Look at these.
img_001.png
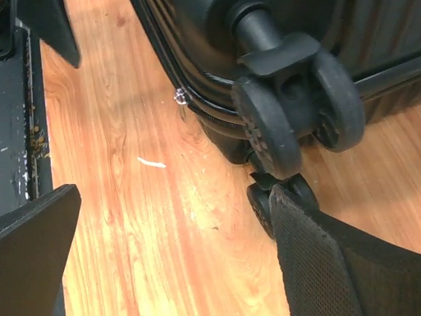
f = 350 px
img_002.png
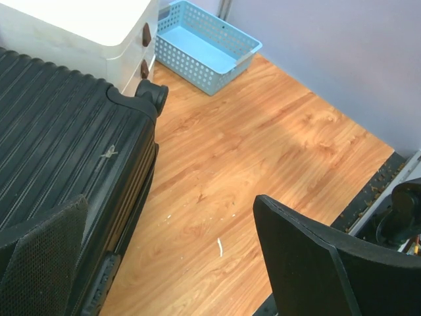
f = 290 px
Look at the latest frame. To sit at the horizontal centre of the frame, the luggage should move right.
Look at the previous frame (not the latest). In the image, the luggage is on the right.
